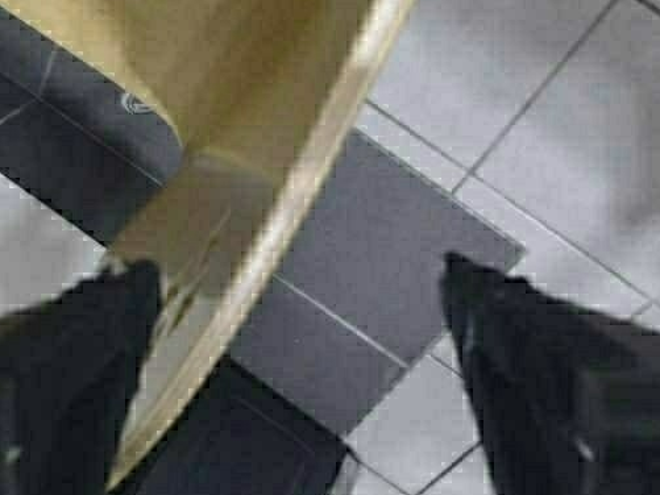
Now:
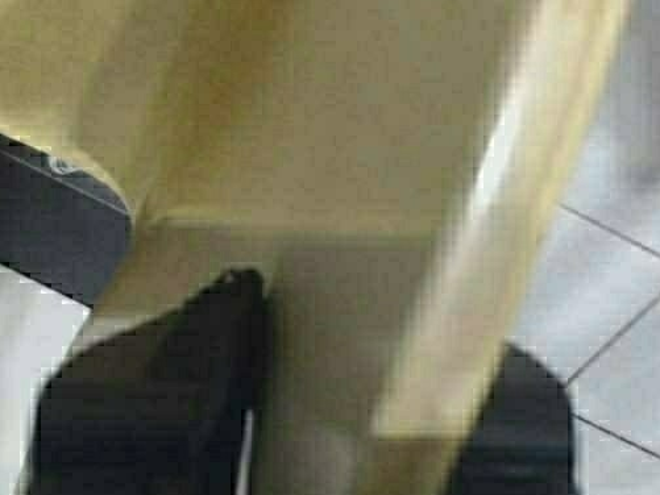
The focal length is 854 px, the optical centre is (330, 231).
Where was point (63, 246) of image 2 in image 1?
[100, 196]
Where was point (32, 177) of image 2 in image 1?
[81, 135]
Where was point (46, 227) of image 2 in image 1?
[88, 178]
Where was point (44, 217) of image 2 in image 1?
[87, 170]
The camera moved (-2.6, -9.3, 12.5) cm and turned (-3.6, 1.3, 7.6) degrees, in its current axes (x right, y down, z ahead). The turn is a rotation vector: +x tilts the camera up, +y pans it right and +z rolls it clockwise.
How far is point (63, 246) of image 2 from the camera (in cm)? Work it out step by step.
In image 1: (100, 196)
Lens distortion: small
Corrected for the turn = (100, 196) rotated by (3.6, -1.3, -7.6) degrees = (72, 174)
Disparity in y = 174 - 246 = -72 px
Pixels from centre = 174 - 231 = -57 px
Depth = (focal length · move down - pixels from centre · move ahead) / disparity = (854 · (-9.3) - (-57) · 12.5) / (-72) = (-7942.2 - (-712.5)) / (-72) = -7229.7 / (-72) = 100.4 cm
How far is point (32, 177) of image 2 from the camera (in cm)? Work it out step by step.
In image 1: (81, 135)
Lens distortion: small
Corrected for the turn = (81, 135) rotated by (3.6, -1.3, -7.6) degrees = (44, 115)
Disparity in y = 115 - 177 = -62 px
Pixels from centre = 115 - 231 = -116 px
Depth = (focal length · move down - pixels from centre · move ahead) / disparity = (854 · (-9.3) - (-116) · 12.5) / (-62) = (-7942.2 - (-1450)) / (-62) = -6492.2 / (-62) = 104.7 cm
